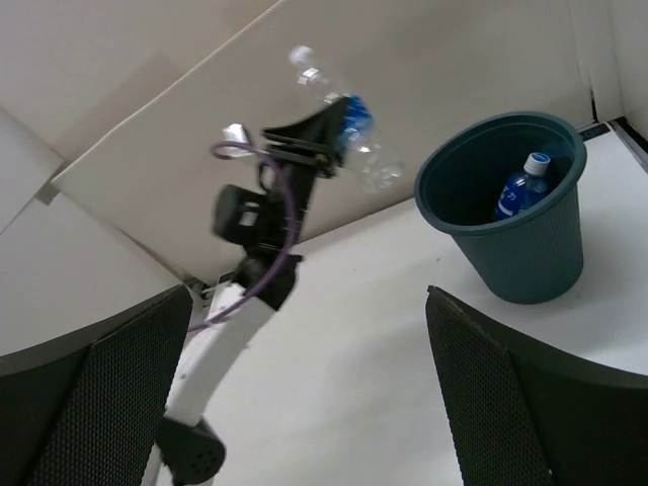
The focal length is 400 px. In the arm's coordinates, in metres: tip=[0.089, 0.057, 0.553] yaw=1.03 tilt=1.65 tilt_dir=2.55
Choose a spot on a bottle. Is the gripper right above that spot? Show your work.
Bottle: pixel (360, 134)
Spot straight below the gripper: below the picture
Error right in the picture ≈ -0.036 m
Error up in the picture ≈ 0.377 m
Picture right, in the arm's axes = (cos(yaw), sin(yaw)) = (cos(1.03), sin(1.03)) = (0.515, 0.857)
Picture up, in the arm's axes = (-sin(yaw), cos(yaw)) = (-0.857, 0.515)
Move = error right · picture right + error up · picture up = -0.036 · (0.515, 0.857) + 0.377 · (-0.857, 0.515) = (-0.342, 0.163) m
Target = tip + move = (0.089, 0.057) + (-0.342, 0.163) = (-0.253, 0.220) m
Distance to move = √((-0.342)² + 0.163²) = 0.379 m
Lined up (within 0.02 m)? 0.379 ≥ 0.02, so no
